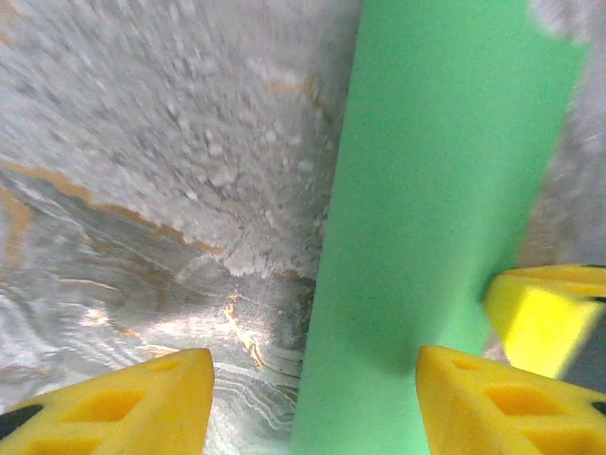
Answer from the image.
| the green sheet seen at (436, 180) ahead of fingertips along the gripper's axis | 3.2 centimetres |
| the green sheet lateral side relative to the gripper | right |
| the green sheet up/down from approach axis (gripper frame) | up by 3.9 centimetres |
